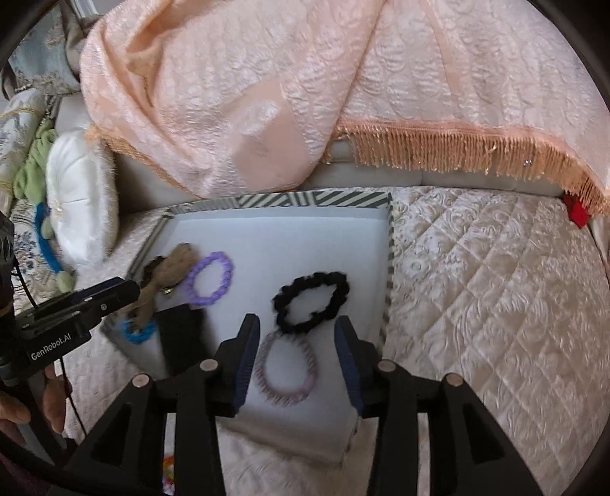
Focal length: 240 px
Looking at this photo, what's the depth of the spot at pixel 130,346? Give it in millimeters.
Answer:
241 mm
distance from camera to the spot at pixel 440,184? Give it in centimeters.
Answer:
23.4 cm
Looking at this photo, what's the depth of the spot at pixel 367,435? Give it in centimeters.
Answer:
12.8 cm
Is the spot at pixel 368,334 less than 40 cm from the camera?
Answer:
yes
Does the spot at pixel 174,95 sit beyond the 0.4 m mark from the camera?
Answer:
no
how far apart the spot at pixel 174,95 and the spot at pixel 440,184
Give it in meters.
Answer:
0.388 m
